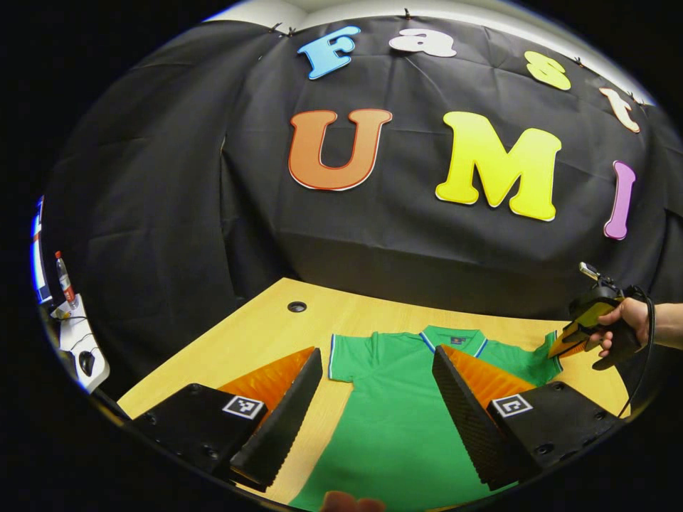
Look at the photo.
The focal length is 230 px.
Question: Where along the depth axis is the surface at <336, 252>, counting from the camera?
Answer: 65.3 cm

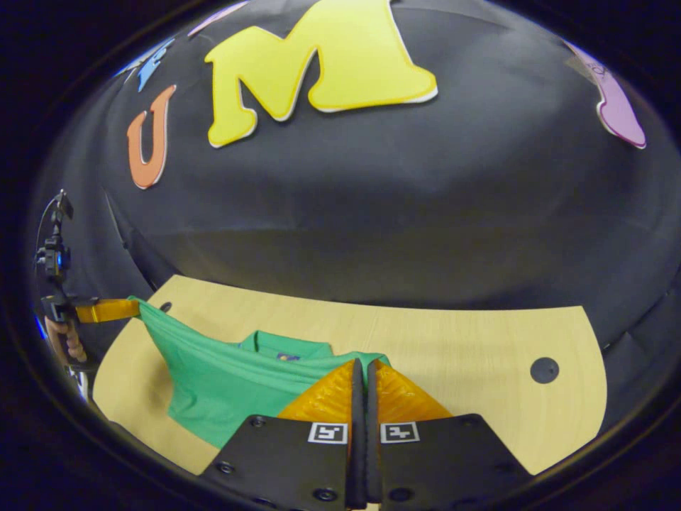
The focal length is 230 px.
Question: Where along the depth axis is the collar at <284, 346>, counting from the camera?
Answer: 34.2 cm

